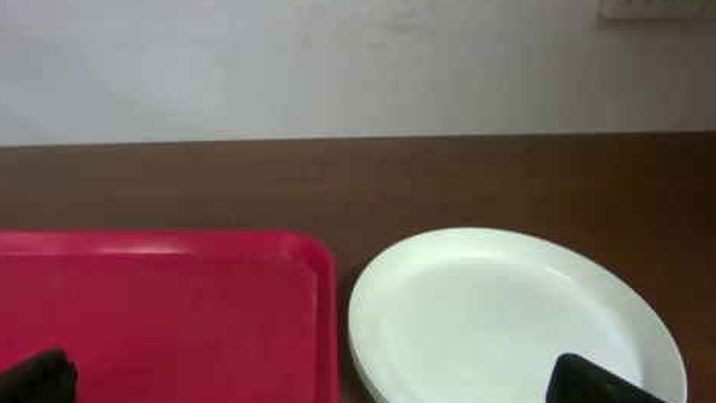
The distance between the camera and pixel [304, 201] comes out to 49.1cm.
From the lens, pixel [686, 393] is about 29.0cm away.
Pixel [701, 192] sits 53.4cm from the camera.
In camera coordinates, pixel [393, 271] has a depth of 36.3cm.
The front-to-back separation from pixel [221, 221] back to pixel [180, 72] is 11.6cm.
In this image, the depth of pixel [647, 399] is roughly 7.8cm.
Taking depth into account, pixel [647, 399] and pixel [701, 192] are 54.8cm apart.
